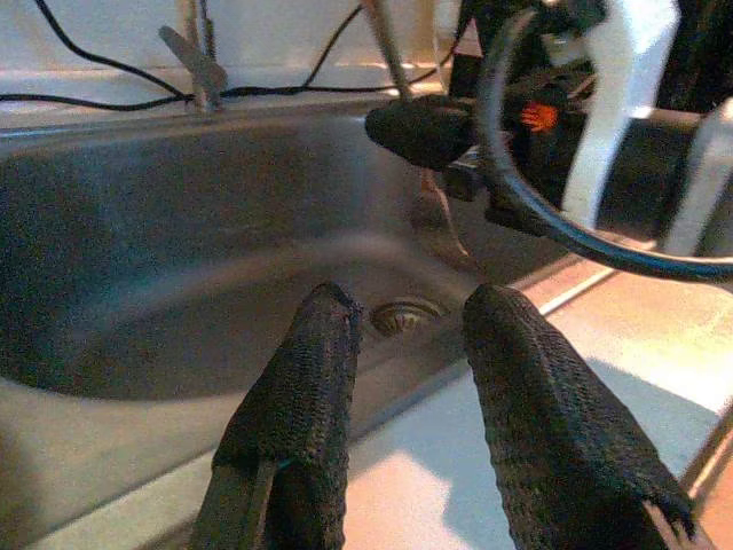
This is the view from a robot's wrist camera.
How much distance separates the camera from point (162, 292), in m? 0.472
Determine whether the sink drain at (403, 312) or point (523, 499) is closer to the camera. point (523, 499)
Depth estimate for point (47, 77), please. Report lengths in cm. 42.7
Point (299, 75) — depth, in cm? 58.8
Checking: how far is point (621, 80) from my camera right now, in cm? 13.9
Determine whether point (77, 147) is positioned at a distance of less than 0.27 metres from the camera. No.
